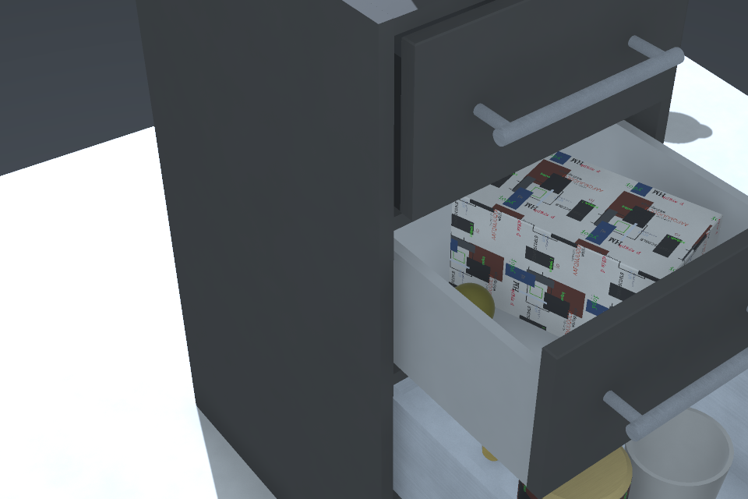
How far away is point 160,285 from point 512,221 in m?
0.616

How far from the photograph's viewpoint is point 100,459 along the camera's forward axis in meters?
1.154

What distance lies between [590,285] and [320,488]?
0.325 m

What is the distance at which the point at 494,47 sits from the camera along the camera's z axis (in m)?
0.706

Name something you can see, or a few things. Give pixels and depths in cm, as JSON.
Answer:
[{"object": "box", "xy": [572, 240], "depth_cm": 80.5}]

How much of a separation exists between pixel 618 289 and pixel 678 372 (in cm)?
6.6

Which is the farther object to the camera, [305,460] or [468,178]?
[305,460]

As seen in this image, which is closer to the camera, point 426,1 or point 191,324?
point 426,1

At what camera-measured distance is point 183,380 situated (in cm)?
123.3

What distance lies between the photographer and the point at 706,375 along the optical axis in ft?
2.431

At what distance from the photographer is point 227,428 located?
1154mm

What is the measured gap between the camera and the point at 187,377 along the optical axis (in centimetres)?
123.5

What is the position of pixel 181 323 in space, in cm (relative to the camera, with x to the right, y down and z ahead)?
(-20.6, 7.9, 129.7)

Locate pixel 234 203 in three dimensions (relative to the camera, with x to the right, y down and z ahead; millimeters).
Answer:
(-105, -35, 918)

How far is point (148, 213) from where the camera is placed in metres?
1.444

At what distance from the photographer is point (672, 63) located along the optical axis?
0.763 m

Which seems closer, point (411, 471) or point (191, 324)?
point (411, 471)

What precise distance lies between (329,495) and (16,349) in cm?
44.2
